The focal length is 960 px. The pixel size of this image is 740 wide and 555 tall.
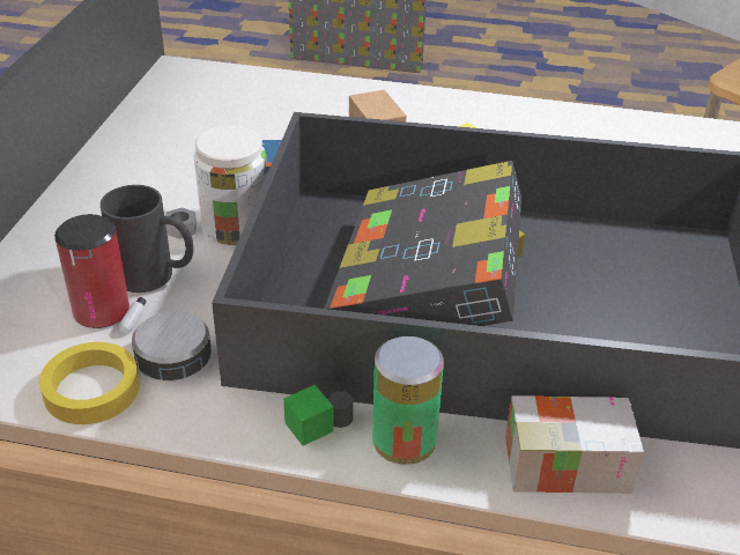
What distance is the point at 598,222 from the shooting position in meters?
1.298

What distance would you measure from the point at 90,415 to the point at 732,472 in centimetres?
65.9

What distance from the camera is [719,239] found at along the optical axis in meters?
1.272

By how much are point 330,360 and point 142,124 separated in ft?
2.173

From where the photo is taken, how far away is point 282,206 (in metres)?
1.229

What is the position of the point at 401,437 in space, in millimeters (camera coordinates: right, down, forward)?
(31, 157, 938)

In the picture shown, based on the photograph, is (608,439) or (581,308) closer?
(608,439)

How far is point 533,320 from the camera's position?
3.736 feet

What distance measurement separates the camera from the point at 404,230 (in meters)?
1.120

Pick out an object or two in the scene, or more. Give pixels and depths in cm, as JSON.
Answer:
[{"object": "block", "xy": [309, 415], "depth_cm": 96.8}, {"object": "can", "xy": [171, 346], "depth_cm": 104.7}, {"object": "box", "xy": [436, 250], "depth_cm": 105.3}, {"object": "plug", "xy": [132, 315], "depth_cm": 111.5}]

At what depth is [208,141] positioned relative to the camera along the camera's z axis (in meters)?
1.194

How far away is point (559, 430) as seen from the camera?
92.4cm

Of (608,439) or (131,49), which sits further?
(131,49)

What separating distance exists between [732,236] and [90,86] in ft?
3.071

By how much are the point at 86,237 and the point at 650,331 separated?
0.655m

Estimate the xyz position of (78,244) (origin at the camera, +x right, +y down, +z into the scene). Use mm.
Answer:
(-318, -36, 1043)

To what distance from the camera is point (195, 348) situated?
1.046 metres

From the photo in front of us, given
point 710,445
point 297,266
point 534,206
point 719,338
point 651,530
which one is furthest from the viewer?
point 534,206
